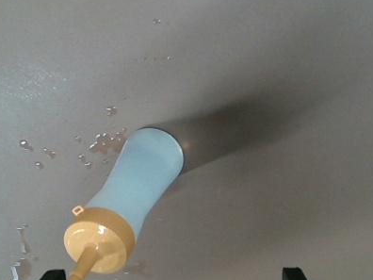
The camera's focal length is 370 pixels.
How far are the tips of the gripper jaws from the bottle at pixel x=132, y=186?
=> 16.8 cm
